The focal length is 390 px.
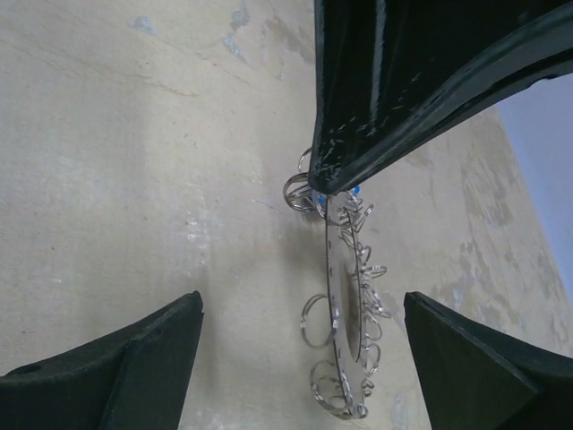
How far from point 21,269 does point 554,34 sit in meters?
0.220

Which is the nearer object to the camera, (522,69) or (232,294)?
(522,69)

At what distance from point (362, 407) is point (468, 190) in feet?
0.981

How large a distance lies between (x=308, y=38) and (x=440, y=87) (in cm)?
31.4

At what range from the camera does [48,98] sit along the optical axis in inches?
8.84

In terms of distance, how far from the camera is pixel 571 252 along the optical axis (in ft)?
1.662

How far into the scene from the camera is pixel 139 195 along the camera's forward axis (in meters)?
0.230

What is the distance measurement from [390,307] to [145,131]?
0.218m

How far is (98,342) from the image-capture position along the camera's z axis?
3.73 inches

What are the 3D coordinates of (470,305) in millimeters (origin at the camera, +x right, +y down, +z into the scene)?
(175, 85, 357)

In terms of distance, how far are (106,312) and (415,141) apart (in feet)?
0.545

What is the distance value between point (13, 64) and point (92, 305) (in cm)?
14.2

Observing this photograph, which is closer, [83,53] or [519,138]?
[83,53]

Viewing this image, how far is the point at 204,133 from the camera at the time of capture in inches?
10.71

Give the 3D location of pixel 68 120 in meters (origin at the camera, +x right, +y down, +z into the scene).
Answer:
(-0.123, -0.053, 0.226)

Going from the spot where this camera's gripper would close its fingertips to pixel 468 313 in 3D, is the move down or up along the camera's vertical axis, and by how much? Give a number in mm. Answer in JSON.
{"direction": "down", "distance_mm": 64}

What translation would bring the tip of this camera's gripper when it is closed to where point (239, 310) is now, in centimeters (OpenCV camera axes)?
(-3.4, 2.9, 8.6)

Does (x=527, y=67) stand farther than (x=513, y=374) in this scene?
Yes

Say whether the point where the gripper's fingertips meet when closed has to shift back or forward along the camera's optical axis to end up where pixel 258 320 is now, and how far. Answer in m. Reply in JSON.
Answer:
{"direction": "forward", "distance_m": 0.090}

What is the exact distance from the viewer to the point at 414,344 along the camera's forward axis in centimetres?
13.1

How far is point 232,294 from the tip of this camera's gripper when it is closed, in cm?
9.8

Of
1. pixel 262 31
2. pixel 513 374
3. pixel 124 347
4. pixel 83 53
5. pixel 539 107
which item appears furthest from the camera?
pixel 539 107

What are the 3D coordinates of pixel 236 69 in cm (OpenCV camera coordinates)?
(-3.9, -11.6, 31.4)

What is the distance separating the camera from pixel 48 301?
186 millimetres

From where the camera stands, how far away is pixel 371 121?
0.125 m

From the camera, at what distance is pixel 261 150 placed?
29.3cm

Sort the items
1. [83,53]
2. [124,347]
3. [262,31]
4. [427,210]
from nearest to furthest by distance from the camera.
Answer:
[124,347] < [83,53] < [262,31] < [427,210]
